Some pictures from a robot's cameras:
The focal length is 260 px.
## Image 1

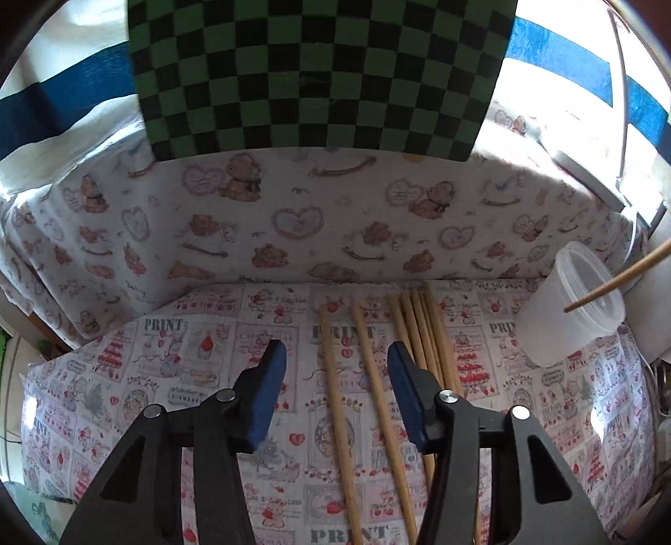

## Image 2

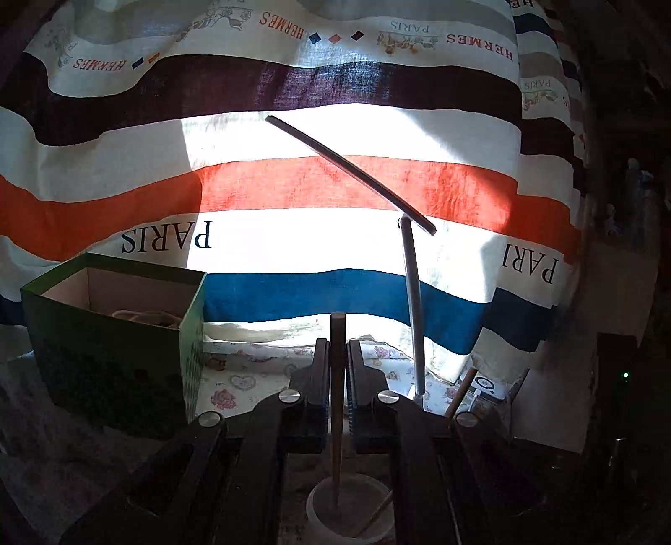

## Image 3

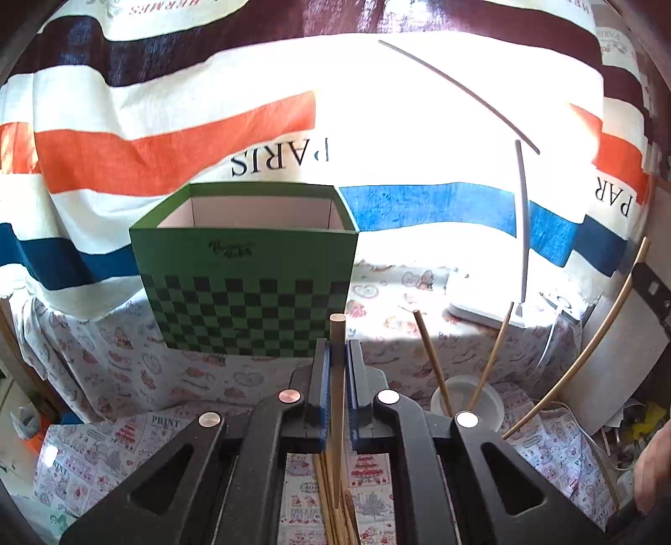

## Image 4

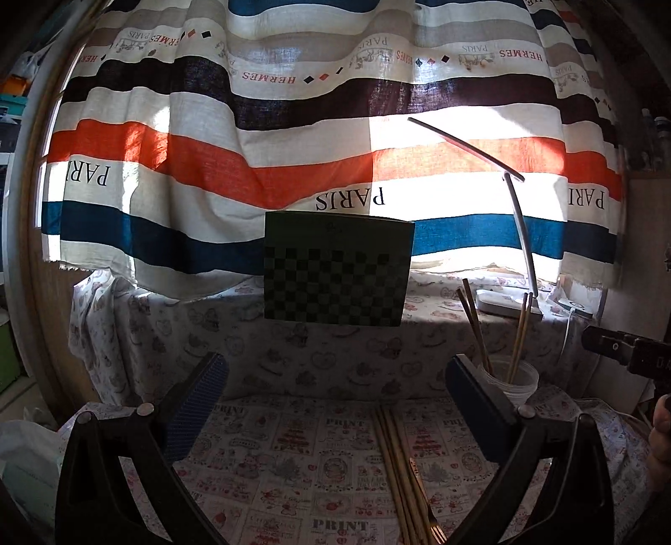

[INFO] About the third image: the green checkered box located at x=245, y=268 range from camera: 6.9 in
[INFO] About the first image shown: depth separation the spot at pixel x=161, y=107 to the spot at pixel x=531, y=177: 2.7 in
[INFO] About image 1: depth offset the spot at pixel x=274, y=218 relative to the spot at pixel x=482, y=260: -2.4 in
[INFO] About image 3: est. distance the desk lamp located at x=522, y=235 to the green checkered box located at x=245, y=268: 12.2 in
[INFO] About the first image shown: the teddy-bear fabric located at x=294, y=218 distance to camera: 6.8 in
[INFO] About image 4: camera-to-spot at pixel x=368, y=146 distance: 14.5 in
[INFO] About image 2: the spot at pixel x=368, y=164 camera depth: 10.8 in
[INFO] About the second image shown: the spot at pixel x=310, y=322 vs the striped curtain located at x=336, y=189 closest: the striped curtain located at x=336, y=189
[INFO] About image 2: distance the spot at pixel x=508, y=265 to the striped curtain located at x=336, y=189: 10.4 in
